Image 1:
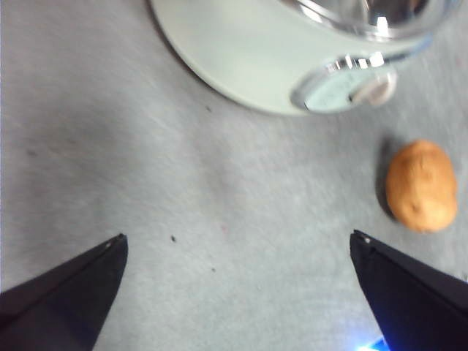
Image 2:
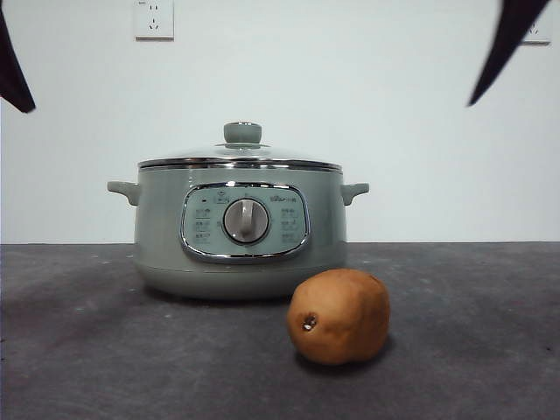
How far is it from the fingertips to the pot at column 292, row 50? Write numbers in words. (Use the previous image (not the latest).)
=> six inches
